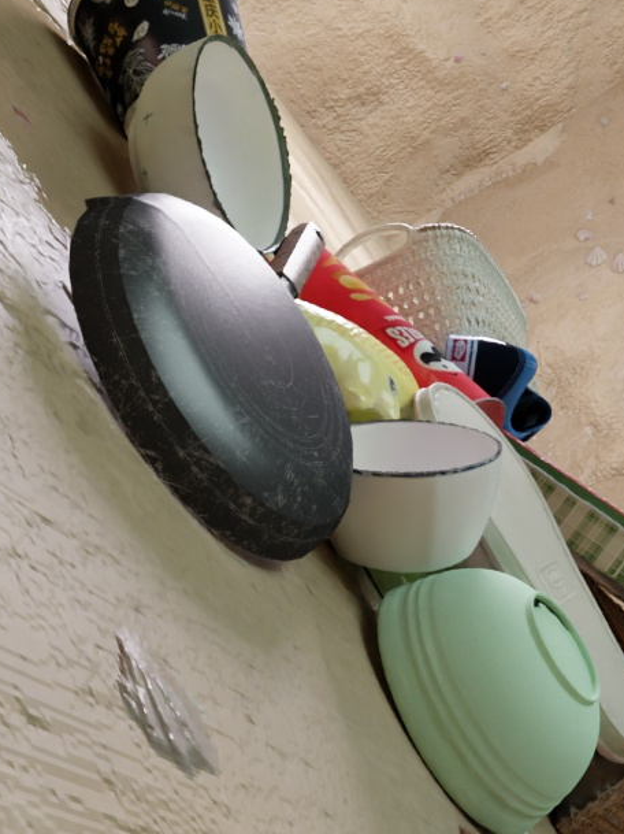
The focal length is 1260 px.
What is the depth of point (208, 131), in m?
0.837
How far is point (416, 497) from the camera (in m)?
0.711
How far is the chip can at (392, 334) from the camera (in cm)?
99.5
